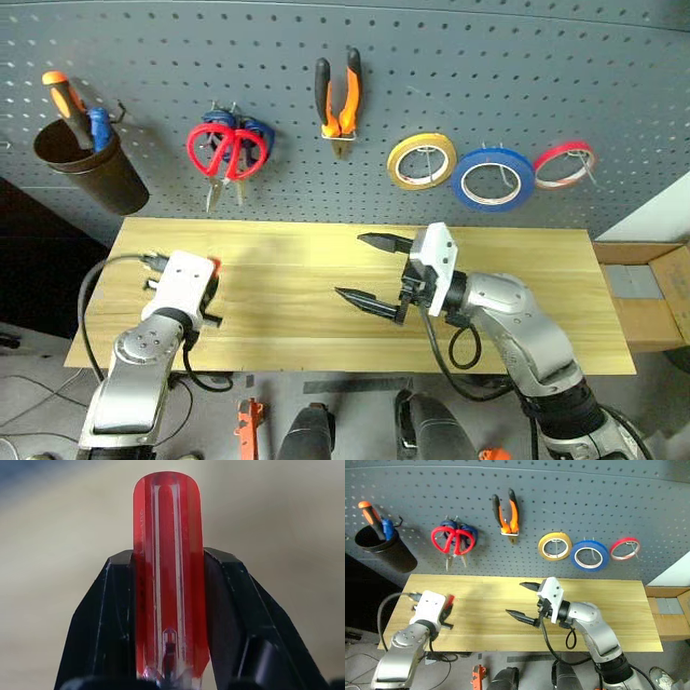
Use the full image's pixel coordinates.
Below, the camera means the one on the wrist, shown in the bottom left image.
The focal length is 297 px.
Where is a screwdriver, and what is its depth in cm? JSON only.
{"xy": [166, 577], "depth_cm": 9.1}
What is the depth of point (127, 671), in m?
0.062
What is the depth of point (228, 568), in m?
0.081
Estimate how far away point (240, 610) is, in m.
0.068
